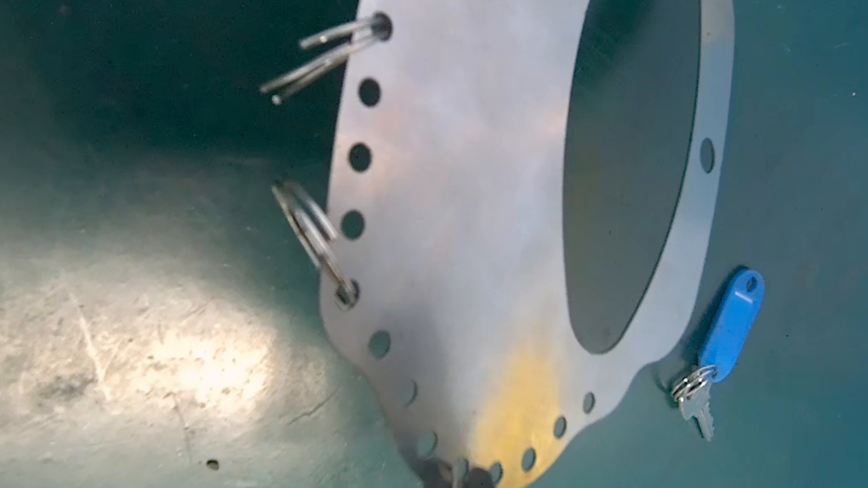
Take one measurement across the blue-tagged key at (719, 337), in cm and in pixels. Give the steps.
True size ≈ 7.0 cm
Edge pixels: (689, 420), (745, 268)
Apparent size = sqrt((745 - 689)^2 + (420 - 268)^2) = 162 px
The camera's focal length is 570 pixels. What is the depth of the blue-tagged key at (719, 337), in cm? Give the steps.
Depth = focal length * true size / apparent size = 570 * 7.0 / 162 = 24.6 cm
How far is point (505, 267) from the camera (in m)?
0.117
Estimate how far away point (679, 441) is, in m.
0.264
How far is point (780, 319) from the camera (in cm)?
27.7
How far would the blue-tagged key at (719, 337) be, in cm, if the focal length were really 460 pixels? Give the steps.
Depth = focal length * true size / apparent size = 460 * 7.0 / 162 = 19.9 cm
